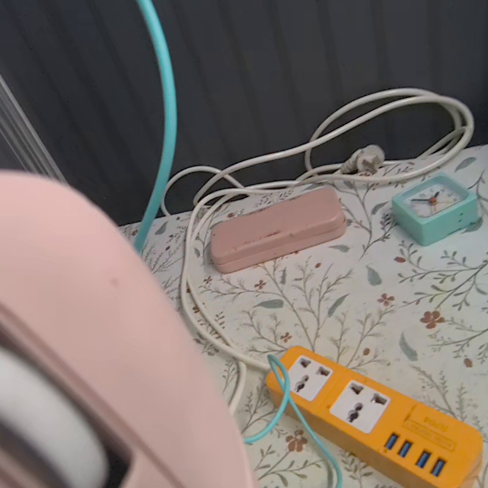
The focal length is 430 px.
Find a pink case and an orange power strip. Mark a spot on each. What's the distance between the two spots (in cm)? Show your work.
Pink case: pixel (306, 220), depth: about 51.5 cm
Orange power strip: pixel (413, 442), depth: about 29.9 cm
Difference in the image plane: about 17.7 cm
Depth difference = 51.5 - 29.9 = 21.6 cm
Total distance = sqrt(difference in the image plane^2 + depth difference^2) = sqrt(17.7^2 + 21.6^2) = 27.9 cm
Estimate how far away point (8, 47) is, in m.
0.66
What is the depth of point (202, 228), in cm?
64.4
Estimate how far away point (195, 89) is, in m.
0.63
